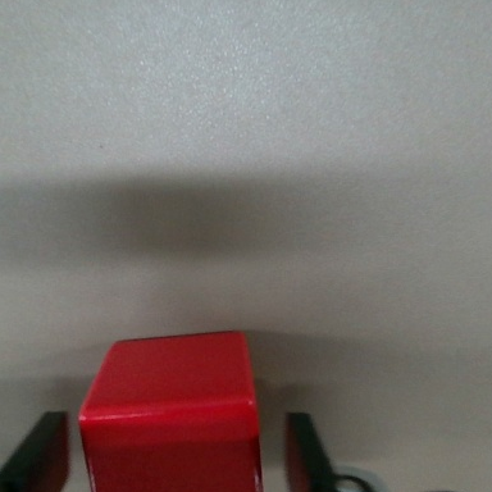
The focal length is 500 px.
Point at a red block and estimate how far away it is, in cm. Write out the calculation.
Location: (168, 419)
Edges: (84, 451), (258, 436)
Apparent size = √((258 − 84)² + (451 − 436)²) = 175 px
Real size ≈ 4.5 cm
Depth = focal length × real size / apparent size = 500 × 4.5 / 175 = 12.9 cm
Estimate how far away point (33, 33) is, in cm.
14.9
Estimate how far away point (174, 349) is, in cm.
15.9
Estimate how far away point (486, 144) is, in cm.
15.7
